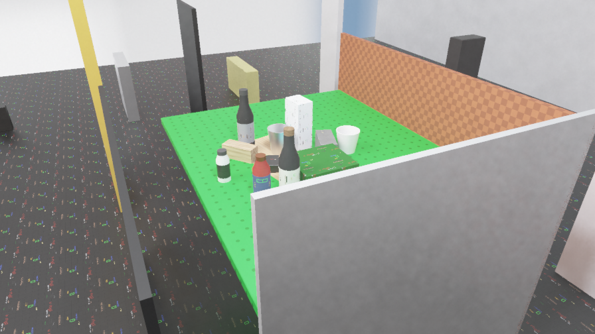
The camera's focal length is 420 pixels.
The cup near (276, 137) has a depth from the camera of 1.44 m.
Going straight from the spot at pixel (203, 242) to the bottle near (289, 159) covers 1.20 m.
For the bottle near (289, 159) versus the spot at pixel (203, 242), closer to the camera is the bottle near (289, 159).
